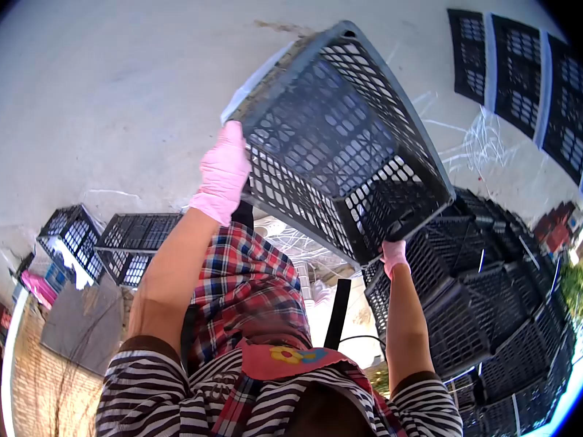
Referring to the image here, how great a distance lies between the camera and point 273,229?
1180 mm

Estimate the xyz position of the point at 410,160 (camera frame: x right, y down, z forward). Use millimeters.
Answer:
(365, -178, 599)

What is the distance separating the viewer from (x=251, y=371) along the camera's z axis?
0.186 m

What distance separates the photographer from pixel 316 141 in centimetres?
62.4

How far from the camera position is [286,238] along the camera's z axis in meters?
1.312

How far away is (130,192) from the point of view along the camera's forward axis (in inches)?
37.87

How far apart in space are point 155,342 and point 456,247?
1026mm

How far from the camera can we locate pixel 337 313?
1.415ft

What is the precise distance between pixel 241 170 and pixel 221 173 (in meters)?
0.030

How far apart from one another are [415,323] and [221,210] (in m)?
0.370

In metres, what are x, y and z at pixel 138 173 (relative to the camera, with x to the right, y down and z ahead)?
(-0.753, -0.231, 0.905)

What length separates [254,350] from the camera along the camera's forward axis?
229mm

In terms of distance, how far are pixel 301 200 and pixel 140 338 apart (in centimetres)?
46.7

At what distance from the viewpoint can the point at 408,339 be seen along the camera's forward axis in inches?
11.55

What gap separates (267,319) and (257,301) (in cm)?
4.7

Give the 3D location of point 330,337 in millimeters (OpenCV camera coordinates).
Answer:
(82, 239, 402)

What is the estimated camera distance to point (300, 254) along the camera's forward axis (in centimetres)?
143.6
